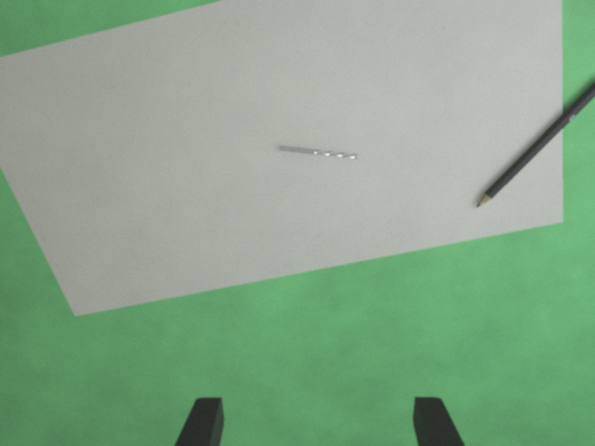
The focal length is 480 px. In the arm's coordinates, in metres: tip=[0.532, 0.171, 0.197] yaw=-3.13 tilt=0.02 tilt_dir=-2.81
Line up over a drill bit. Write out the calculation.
Drill bit: pixel (315, 151)
Spot straight below the gripper: (308, 150)
Gap right in the image ~ 0.005 m
Gap up in the image ~ -0.002 m
Image right, in the arm's axes = (cos(yaw), sin(yaw)) = (cos(-3.13), sin(-3.13)) = (-1.000, -0.012)
Image up, in the arm's axes = (-sin(yaw), cos(yaw)) = (0.012, -1.000)
Move = gap right * image right + gap up * image up = 0.005 * (-1.000, -0.012) + (-0.002) * (0.012, -1.000) = (-0.005, 0.002) m
New position = tip + move = (0.532, 0.171) + (-0.005, 0.002) = (0.527, 0.173) m
Length of the move = sqrt((-0.005)**2 + 0.002**2) = 0.005 m
Lined up to begin with (within 0.02 m)? 0.005 < 0.02, so yes
